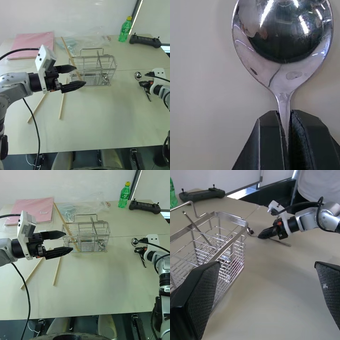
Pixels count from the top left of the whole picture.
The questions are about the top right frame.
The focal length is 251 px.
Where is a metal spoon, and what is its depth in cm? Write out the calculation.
Pixel: (282, 26)
Edge pixels: (232, 26), (317, 67)
Size in the image = sqrt((317 - 232)^2 + (67 - 26)^2) = 94 px
True size: about 4.0 cm
Distance = focal length * true size / size in the image = 251 * 4.0 / 94 = 10.7 cm
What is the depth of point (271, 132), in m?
0.075
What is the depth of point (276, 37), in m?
0.104
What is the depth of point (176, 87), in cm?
11.6
